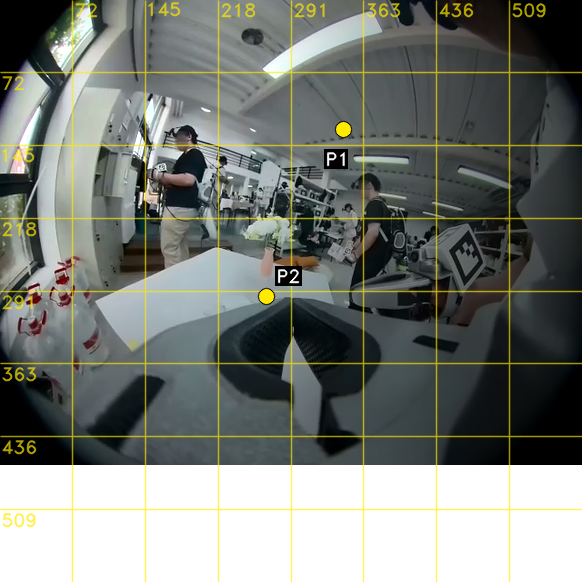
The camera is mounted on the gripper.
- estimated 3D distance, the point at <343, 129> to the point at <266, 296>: 3.21 m.
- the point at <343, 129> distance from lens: 2.34 m.
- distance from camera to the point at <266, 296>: 0.50 m.
